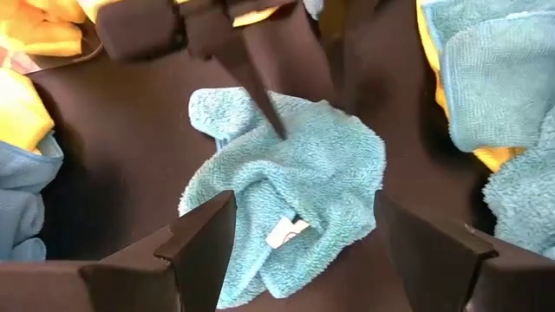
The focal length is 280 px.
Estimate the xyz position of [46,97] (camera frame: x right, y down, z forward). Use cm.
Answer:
(-26.3, -6.9, 31.3)

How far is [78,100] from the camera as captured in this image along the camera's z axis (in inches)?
11.84

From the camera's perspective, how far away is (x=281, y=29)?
0.272 meters

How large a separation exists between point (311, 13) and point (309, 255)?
0.688 ft

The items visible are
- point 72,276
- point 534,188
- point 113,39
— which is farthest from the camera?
point 534,188

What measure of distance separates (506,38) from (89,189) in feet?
1.151

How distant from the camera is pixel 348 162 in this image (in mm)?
197

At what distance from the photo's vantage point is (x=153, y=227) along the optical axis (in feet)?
0.784

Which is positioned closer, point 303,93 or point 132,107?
point 303,93

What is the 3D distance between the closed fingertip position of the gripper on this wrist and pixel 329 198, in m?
0.084

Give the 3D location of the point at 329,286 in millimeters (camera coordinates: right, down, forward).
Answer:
(35, 90, 197)

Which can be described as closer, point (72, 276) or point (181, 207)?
point (72, 276)

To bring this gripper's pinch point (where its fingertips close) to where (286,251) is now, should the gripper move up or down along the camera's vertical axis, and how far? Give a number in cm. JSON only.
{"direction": "down", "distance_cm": 4.2}

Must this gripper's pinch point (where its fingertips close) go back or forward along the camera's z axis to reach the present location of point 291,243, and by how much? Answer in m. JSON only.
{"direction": "forward", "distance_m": 0.074}

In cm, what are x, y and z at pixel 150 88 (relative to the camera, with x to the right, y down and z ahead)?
(-13.2, -7.1, 28.5)

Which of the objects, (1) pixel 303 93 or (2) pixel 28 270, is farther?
(1) pixel 303 93

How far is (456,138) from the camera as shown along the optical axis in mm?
178

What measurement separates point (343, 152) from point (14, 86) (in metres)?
0.349

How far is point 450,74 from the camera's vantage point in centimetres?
18.3

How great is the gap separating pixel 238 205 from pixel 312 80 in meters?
0.130

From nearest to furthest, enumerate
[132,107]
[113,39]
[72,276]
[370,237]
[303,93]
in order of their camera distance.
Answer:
[72,276]
[113,39]
[370,237]
[303,93]
[132,107]

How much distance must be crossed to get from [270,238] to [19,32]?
321 mm

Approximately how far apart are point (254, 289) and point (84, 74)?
0.981ft

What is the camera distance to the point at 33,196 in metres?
0.254

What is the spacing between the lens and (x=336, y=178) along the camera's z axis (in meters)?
0.194

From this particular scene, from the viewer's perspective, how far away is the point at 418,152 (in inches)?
8.31

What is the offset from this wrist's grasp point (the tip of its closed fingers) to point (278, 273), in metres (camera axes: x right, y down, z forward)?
(-0.011, 0.054, 0.070)
